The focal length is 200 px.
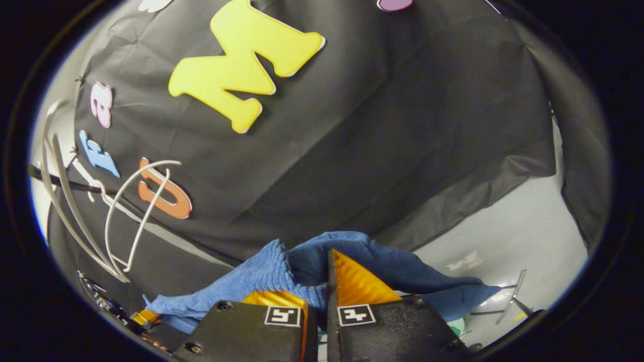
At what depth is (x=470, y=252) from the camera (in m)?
0.700

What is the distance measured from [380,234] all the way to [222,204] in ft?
2.531

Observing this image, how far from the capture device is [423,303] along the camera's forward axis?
63 mm

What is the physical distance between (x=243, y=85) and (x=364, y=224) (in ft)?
2.455

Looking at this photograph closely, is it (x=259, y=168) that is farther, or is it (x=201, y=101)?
(x=259, y=168)

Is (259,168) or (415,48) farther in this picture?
(259,168)

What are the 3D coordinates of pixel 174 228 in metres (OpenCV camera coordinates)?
(-0.692, 0.259, 0.697)

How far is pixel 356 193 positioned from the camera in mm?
679

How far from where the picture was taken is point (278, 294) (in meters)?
0.090

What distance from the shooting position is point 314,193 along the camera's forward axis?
64.6 centimetres

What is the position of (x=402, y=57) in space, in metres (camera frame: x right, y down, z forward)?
(0.204, -0.348, 0.363)

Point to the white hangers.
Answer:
(107,219)

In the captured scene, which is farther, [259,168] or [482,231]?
[482,231]

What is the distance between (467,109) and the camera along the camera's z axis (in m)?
0.493

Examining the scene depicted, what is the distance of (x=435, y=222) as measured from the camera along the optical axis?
34.51 inches

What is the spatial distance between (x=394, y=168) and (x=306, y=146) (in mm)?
313

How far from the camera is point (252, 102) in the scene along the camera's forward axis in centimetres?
41.0

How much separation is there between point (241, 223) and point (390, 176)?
59.6 cm

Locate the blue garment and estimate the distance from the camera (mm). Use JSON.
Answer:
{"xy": [269, 269], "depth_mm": 113}
